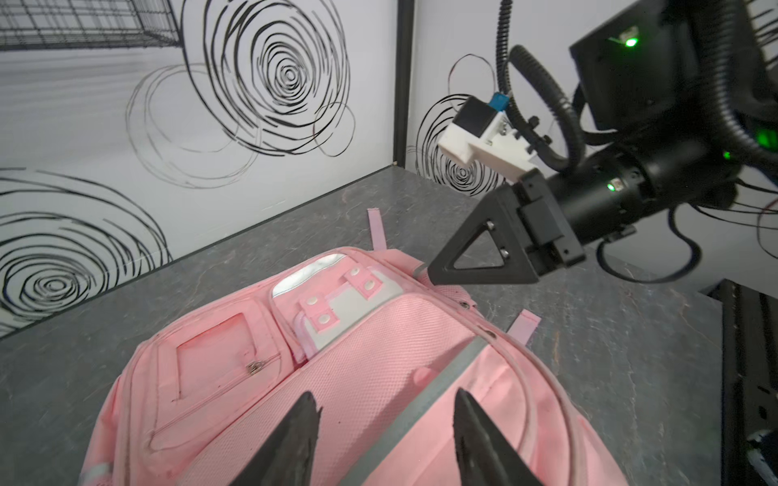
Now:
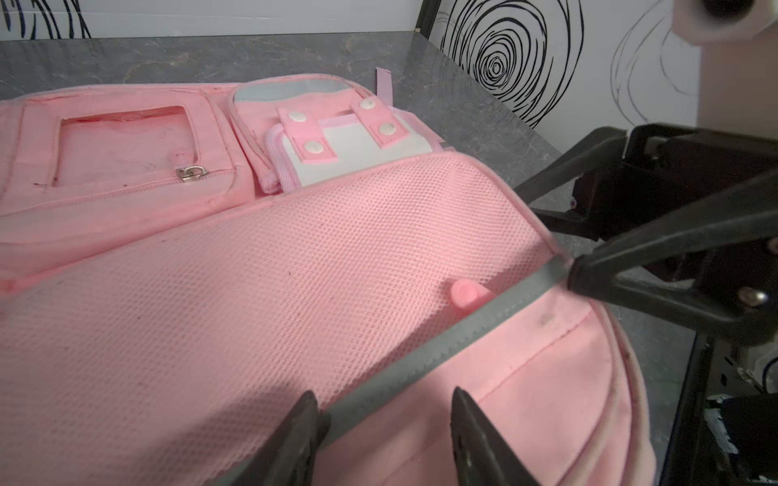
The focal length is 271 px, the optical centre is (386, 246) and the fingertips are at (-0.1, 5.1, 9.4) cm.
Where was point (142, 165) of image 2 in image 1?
[226, 366]
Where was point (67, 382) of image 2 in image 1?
out of view
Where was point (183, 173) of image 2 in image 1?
[250, 368]
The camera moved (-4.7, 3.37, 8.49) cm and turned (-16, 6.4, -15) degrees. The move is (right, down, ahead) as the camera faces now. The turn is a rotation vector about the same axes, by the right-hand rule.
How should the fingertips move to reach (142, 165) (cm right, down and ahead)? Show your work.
Match in image 1: (226, 366)
Lens distortion: small, but non-square pixels can throw off triangulation
Estimated depth: about 17.2 cm
Right of the camera: about -15.5 cm
Down from the camera: about -4.8 cm
Offset = (right, down, depth) - fingertips = (-15.5, -4.8, 17.2) - (-0.1, 5.1, 9.4) = (-15.4, -9.9, 7.8) cm
Is that point where the fingertips would close? no
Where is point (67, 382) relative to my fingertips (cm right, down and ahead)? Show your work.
Match in image 1: out of view, so can't triangulate
Estimated depth: about 8.6 cm
Right of the camera: about -10.2 cm
Down from the camera: about 4.0 cm
Offset = (right, down, depth) - fingertips = (-10.2, 4.0, 8.6) - (-0.1, 5.1, 9.4) = (-10.1, -1.1, -0.8) cm
Is that point where the fingertips would close? no
